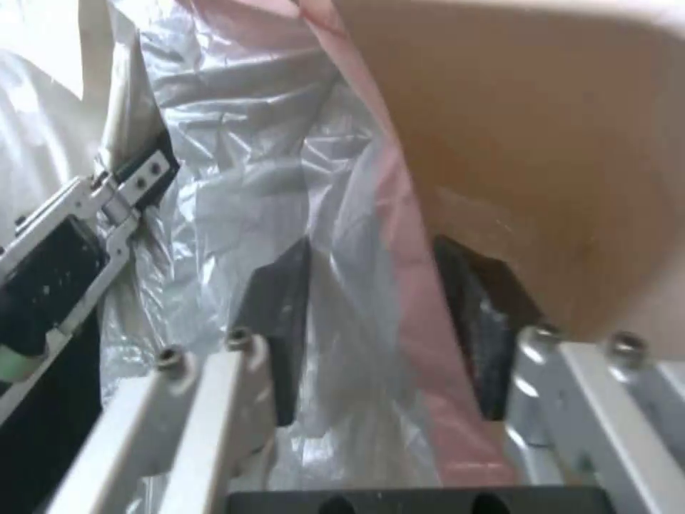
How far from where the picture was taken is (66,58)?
0.942 ft

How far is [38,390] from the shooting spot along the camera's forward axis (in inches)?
12.80
